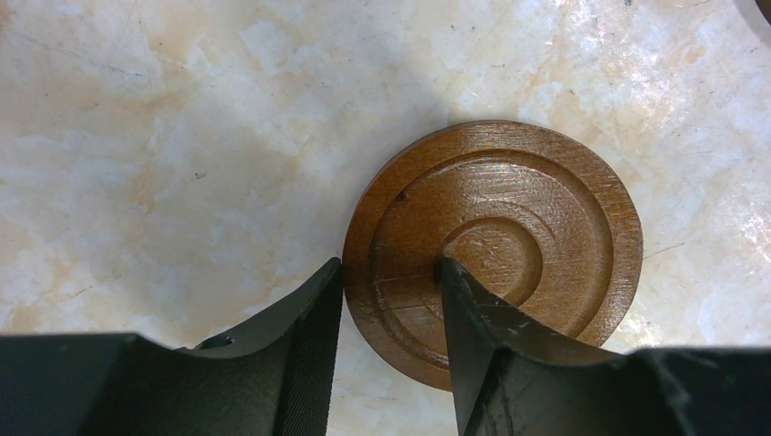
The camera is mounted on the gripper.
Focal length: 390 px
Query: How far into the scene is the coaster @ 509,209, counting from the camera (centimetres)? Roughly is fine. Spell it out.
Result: fourteen centimetres
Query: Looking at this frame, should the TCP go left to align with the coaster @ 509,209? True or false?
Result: false
